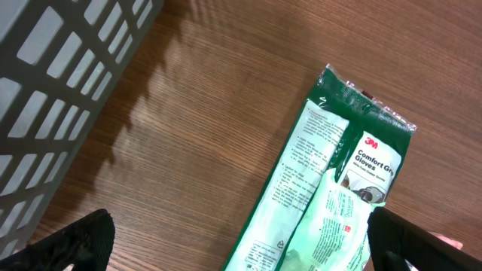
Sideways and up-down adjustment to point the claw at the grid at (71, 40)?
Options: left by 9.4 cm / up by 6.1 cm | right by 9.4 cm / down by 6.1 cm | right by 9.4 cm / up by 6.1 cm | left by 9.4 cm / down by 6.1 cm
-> left by 9.4 cm / up by 6.1 cm
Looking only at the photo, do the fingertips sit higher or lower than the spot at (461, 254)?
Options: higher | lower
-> higher
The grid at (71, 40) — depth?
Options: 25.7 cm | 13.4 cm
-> 13.4 cm
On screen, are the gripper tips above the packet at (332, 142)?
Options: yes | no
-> no
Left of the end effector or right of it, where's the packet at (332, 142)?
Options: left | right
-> right
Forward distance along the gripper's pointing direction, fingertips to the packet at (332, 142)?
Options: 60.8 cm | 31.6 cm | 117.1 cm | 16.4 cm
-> 16.4 cm
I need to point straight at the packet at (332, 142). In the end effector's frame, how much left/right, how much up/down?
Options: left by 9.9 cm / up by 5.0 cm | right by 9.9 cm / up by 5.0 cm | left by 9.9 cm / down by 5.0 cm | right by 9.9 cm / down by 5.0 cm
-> right by 9.9 cm / down by 5.0 cm
